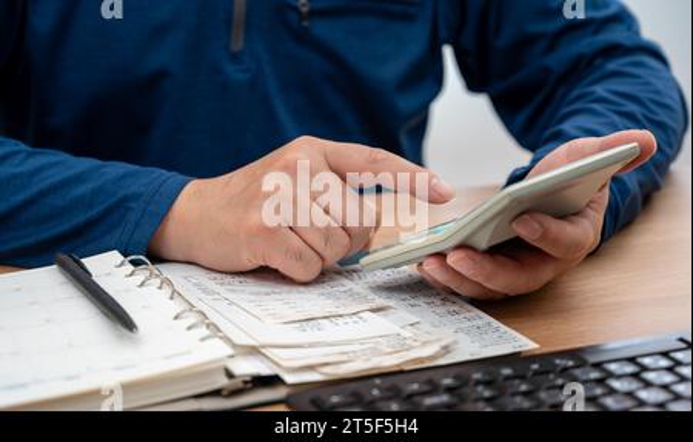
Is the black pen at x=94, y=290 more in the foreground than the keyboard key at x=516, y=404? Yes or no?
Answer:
No
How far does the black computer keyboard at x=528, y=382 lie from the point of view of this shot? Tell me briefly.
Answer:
0.836 m.
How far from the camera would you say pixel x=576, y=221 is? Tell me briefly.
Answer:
That's 0.993 m.
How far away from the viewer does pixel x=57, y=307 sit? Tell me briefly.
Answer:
Depth: 0.927 m.
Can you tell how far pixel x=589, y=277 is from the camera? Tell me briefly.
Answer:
Maybe 1.062 m.
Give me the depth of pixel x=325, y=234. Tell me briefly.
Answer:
Roughly 1.005 m from the viewpoint.
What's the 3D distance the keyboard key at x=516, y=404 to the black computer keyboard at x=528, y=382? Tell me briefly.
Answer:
Roughly 0.032 m.
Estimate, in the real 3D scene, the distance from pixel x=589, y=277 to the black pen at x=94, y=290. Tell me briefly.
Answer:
0.380 m or so.
